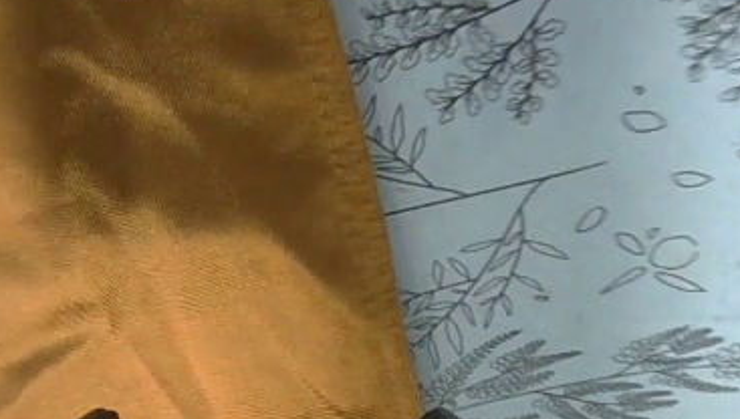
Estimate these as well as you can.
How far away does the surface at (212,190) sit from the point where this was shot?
Approx. 0.16 m.

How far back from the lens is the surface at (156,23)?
Approx. 0.14 m.

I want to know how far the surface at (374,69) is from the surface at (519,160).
Approx. 0.03 m.

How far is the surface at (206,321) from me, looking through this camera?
Approx. 0.18 m.

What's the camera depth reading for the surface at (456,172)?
Approx. 0.16 m.

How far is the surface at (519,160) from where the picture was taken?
Approx. 0.16 m.

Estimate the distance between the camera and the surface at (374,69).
Approx. 0.15 m.

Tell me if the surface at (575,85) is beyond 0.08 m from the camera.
Yes.

